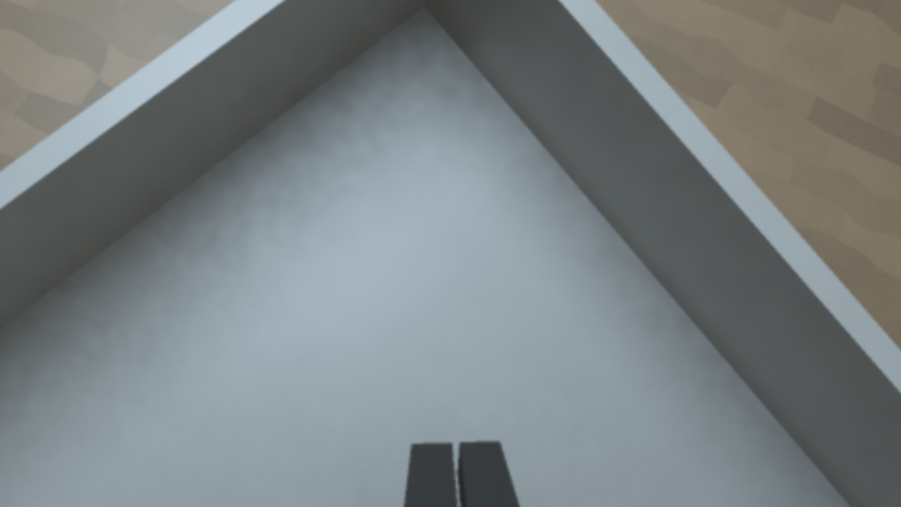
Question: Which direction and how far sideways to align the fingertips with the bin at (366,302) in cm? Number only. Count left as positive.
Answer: 1.6

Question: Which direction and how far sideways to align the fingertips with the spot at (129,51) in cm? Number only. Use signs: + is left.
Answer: 8.7

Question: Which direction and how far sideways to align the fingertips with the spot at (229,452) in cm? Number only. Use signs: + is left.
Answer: 5.5

